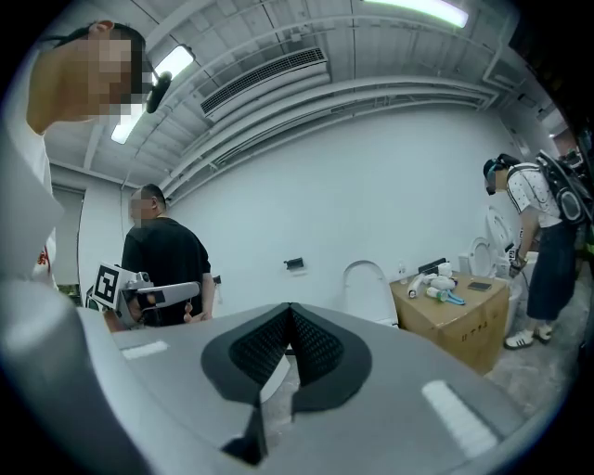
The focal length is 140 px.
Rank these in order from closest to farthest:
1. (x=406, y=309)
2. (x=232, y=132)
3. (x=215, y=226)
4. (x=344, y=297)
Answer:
(x=406, y=309)
(x=344, y=297)
(x=232, y=132)
(x=215, y=226)

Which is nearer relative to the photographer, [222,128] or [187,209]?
[222,128]

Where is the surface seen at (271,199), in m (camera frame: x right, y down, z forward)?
(-0.273, -0.402, 1.520)

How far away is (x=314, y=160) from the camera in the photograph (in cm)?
140.5

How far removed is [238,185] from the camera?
167.4cm

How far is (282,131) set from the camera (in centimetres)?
144.6

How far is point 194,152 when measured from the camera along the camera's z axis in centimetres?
128.7

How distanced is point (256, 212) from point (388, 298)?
1508 mm

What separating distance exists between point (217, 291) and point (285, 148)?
6.657 feet

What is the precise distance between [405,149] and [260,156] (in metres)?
1.682

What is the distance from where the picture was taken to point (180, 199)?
81.15 inches

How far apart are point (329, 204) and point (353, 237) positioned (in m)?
0.384

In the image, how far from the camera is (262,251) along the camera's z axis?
4.950 feet

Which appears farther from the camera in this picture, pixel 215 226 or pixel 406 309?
pixel 215 226

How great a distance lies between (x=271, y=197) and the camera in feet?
4.996

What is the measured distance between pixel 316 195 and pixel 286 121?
0.921 meters

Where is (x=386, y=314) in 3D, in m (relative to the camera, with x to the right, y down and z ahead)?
(0.669, 0.585, 0.846)

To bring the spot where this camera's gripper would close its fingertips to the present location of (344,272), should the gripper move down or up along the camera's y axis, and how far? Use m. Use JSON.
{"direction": "down", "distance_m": 0.234}

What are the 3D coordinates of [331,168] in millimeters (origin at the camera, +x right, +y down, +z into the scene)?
(372, -701, 1344)

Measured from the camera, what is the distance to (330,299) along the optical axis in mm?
1269

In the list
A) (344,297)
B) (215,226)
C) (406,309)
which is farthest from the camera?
(215,226)

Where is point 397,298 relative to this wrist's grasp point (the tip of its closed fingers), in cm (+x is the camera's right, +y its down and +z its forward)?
(74.5, 40.0, 72.8)

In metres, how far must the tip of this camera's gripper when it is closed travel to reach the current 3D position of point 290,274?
1.340

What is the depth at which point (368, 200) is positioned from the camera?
121.8cm

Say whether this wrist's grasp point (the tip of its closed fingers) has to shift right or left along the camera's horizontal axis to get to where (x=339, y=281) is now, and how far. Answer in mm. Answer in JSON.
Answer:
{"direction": "right", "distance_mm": 417}

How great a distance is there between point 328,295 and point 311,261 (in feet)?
1.231
